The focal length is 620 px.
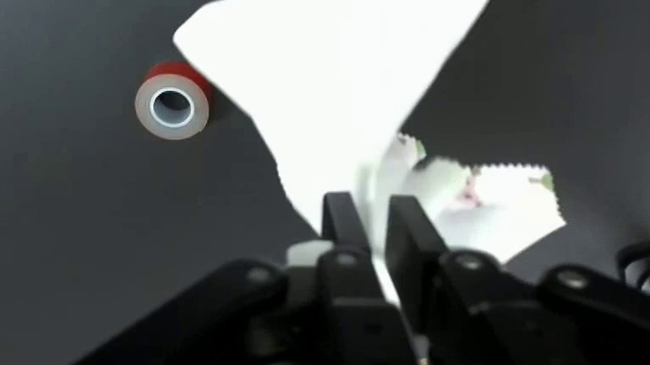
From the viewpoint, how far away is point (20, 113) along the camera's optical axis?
17.64 inches

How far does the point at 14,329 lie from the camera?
1.861 ft

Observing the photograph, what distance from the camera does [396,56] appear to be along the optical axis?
0.171 m

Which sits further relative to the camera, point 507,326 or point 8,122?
point 8,122

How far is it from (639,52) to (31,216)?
0.483 m

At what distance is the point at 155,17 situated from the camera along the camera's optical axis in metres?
0.417

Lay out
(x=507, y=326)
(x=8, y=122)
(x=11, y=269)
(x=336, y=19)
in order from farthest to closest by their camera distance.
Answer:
(x=11, y=269)
(x=8, y=122)
(x=336, y=19)
(x=507, y=326)

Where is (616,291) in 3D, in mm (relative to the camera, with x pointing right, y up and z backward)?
(55, -20, -125)

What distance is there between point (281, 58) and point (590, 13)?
34.1 centimetres

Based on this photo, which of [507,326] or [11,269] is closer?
[507,326]

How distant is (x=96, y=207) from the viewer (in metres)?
0.499

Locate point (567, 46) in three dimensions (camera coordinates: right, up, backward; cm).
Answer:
(16.9, 9.6, -45.4)

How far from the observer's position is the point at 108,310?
562 millimetres

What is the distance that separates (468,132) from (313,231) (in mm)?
150

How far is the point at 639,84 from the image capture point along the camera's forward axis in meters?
0.476

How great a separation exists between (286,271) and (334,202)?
0.115 feet

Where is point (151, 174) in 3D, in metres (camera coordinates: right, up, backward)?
(-0.139, 0.006, -0.486)

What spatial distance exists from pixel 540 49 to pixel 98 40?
313 mm

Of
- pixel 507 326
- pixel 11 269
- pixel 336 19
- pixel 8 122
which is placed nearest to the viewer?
pixel 507 326

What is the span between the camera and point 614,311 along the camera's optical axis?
0.117m

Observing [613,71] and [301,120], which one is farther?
[613,71]

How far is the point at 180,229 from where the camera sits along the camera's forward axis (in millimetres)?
519

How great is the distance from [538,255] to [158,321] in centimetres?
50.8
